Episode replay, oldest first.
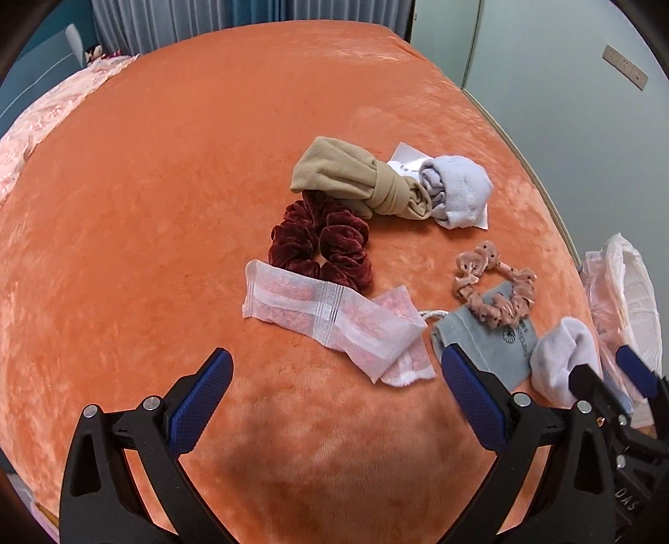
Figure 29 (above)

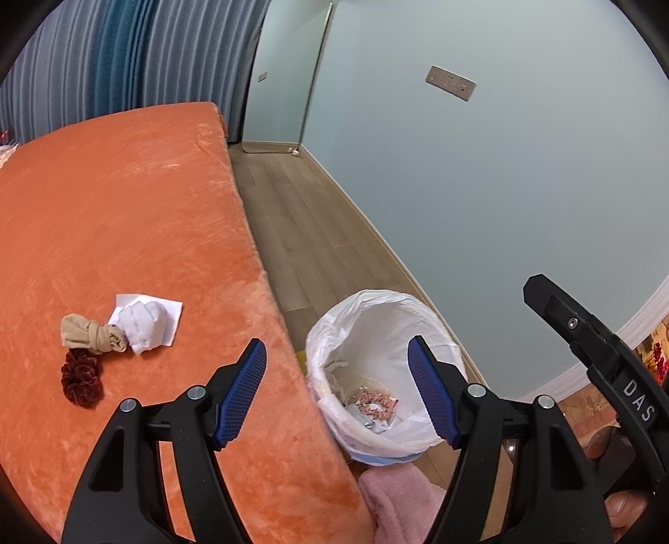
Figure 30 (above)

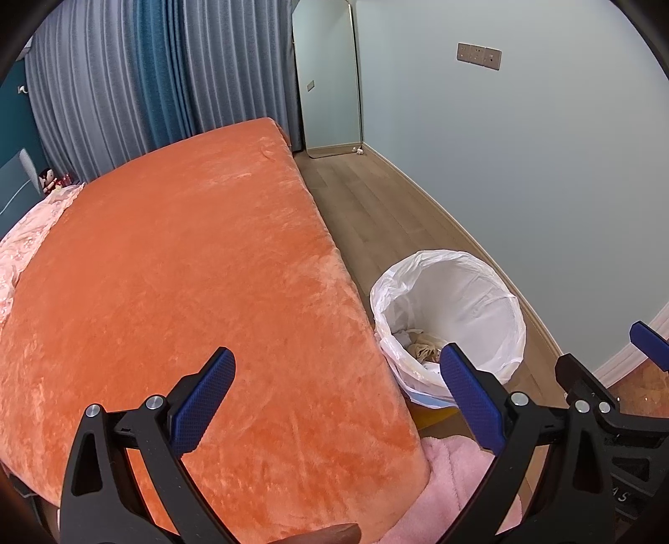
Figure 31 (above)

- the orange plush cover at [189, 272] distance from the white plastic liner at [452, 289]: 53.0 cm.
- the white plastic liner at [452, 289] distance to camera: 46.9 cm.
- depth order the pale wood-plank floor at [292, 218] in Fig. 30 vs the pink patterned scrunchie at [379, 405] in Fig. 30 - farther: The pale wood-plank floor.
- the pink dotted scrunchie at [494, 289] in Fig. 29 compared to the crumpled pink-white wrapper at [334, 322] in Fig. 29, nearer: The crumpled pink-white wrapper.
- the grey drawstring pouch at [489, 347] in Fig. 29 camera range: 15.1 cm.
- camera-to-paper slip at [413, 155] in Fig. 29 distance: 23.2 cm.
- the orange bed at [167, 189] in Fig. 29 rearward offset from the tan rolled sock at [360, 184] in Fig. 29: 4.8 cm.
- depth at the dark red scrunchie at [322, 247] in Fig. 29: 17.0 cm.
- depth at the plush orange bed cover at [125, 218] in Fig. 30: 39.6 cm.
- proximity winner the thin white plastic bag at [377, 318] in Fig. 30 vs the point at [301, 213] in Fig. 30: The thin white plastic bag at [377, 318] in Fig. 30.
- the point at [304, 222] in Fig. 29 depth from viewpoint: 17.9 cm.
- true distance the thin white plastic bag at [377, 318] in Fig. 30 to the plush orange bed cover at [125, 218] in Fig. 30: 54.5 cm.
